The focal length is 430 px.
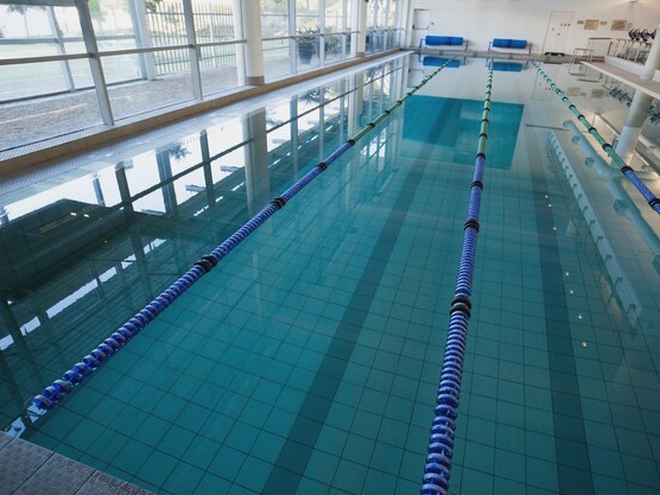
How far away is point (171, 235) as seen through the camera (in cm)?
360

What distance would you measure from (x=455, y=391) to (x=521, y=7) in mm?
23784

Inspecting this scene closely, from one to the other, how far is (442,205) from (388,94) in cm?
639

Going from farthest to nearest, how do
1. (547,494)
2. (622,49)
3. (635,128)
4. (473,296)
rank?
(622,49), (635,128), (473,296), (547,494)

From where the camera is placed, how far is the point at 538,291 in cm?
306

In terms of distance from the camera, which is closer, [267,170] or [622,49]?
[267,170]

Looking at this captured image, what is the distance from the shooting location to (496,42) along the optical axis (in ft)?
68.9

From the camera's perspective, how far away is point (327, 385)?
2.29 meters

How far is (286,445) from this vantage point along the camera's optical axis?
196 cm

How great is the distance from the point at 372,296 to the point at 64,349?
1.88 metres

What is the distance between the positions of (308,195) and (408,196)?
1.11 m

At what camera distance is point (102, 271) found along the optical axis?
3.06 meters

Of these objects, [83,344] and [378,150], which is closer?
[83,344]

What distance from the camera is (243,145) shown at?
19.6 feet

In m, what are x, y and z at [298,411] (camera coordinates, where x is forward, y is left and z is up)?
(2.14, 0.16, -0.82)

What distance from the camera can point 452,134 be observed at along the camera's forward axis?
713cm

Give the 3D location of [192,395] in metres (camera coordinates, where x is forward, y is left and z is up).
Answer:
(2.17, 0.69, -0.75)

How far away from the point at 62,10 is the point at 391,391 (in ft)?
35.0

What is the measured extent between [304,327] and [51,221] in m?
2.54

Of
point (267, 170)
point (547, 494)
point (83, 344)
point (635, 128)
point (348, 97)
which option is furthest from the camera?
point (348, 97)

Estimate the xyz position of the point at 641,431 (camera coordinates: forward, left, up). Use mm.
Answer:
(2028, -1496, -883)

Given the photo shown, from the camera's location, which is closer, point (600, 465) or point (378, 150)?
point (600, 465)

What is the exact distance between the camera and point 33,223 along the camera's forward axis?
3.64 m
